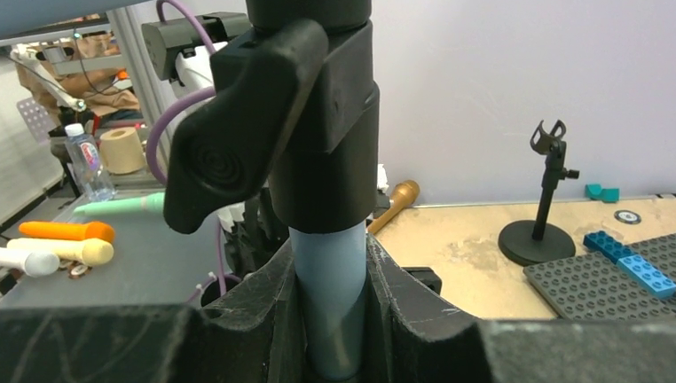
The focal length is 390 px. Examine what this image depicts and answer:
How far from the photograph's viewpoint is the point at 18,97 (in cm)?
245.6

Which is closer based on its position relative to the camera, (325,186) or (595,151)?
(325,186)

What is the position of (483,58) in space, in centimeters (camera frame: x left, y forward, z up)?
(-25.3, 67.2, 23.2)

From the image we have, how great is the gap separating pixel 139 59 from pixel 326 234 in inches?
28.35

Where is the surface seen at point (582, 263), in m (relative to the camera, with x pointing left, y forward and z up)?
(-0.361, 0.564, -0.107)

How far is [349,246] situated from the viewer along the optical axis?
0.335 feet

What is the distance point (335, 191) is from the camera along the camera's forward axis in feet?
0.297

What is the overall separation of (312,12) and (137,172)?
1164 millimetres

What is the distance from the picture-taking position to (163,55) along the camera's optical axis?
0.377 meters

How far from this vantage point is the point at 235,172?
77 millimetres

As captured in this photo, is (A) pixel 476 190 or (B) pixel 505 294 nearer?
(B) pixel 505 294

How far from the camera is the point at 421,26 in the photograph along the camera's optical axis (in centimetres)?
65.4

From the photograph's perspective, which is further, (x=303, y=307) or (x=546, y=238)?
(x=546, y=238)

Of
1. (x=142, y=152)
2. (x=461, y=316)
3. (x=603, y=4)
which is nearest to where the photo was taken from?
(x=461, y=316)

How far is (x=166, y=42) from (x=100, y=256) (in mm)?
476

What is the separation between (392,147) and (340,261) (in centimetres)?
68.3

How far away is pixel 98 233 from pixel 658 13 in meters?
1.031

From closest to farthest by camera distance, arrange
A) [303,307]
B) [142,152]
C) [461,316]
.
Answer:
[461,316], [303,307], [142,152]

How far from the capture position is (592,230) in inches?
25.81

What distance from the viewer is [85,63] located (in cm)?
94.8

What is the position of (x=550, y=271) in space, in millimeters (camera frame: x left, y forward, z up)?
(-309, 555, -117)

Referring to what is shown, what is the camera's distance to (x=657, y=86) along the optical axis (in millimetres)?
671

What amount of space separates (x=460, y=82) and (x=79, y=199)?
2.827ft
